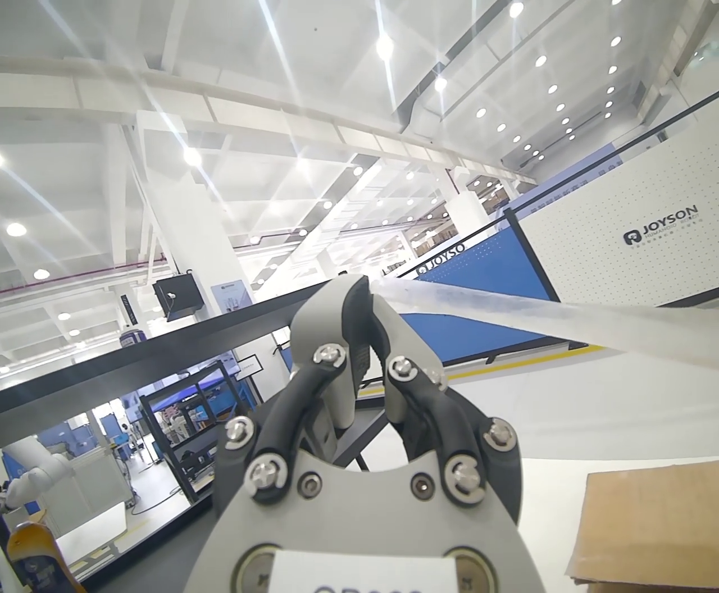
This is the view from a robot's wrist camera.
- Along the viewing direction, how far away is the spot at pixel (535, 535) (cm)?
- approximately 33.4 centimetres
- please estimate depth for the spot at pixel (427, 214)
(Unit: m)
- approximately 6.749 metres
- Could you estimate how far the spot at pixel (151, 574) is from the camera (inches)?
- approximately 15.7 inches
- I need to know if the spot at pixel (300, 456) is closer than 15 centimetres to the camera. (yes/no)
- yes
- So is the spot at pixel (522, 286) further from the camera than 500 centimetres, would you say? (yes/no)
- no
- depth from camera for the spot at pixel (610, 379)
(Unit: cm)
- approximately 144.0 centimetres
